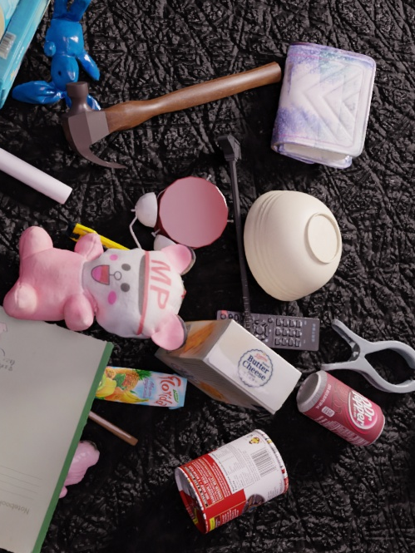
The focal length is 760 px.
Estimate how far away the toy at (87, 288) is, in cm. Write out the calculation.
Opposite edges: (4, 296), (185, 333)
Actual size parallel to the image plane ≈ 21.8 cm
Size in the image = sqrt((185 - 4)^2 + (333 - 296)^2) = 185 px
Distance from the camera = focal length * actual size / size in the image = 760 * 21.8 / 185 = 89.6 cm
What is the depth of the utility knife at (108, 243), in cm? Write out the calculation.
Opposite edges: (70, 227), (193, 264)
Actual size parallel to the image plane ≈ 16.3 cm
Size in the image = sqrt((193 - 70)^2 + (264 - 227)^2) = 128 px
Distance from the camera = focal length * actual size / size in the image = 760 * 16.3 / 128 = 96.8 cm
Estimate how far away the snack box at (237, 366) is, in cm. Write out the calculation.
Opposite edges: (185, 323), (287, 398)
Actual size parallel to the image plane ≈ 15.0 cm
Size in the image = sqrt((287 - 185)^2 + (398 - 323)^2) = 127 px
Distance from the camera = focal length * actual size / size in the image = 760 * 15.0 / 127 = 89.8 cm
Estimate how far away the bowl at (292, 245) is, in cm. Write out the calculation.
Opposite edges: (292, 191), (292, 301)
Actual size parallel to the image plane ≈ 14.6 cm
Size in the image = 301 - 191 = 110 px
Distance from the camera = focal length * actual size / size in the image = 760 * 14.6 / 110 = 100.9 cm
